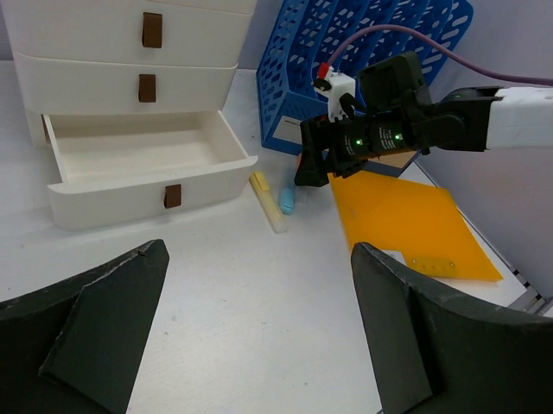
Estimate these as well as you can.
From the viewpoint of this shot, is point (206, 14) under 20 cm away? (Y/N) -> N.
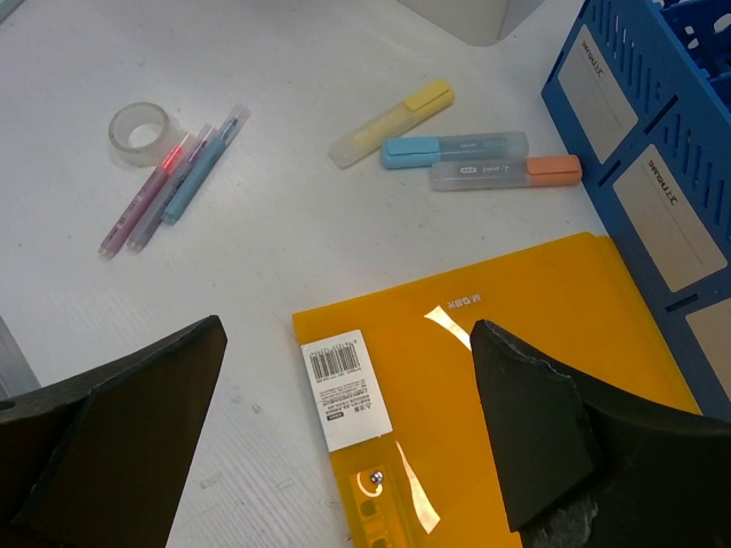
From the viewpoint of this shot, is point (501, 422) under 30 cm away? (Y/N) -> Y.
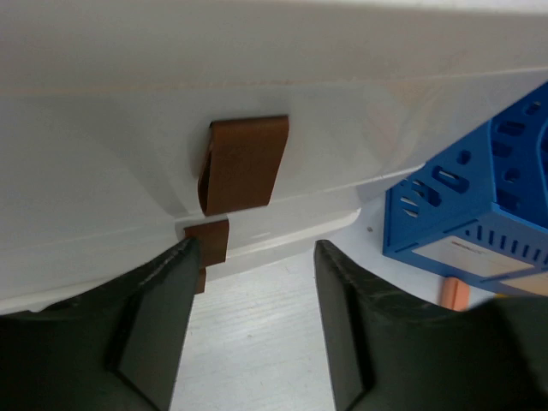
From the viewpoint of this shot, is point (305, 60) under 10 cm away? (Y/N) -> Y.
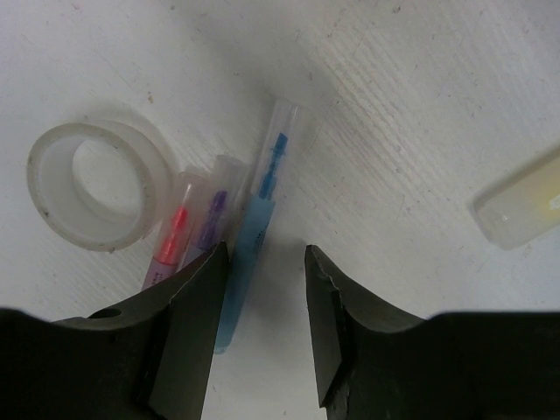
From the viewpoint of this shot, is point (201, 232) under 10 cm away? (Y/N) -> N.
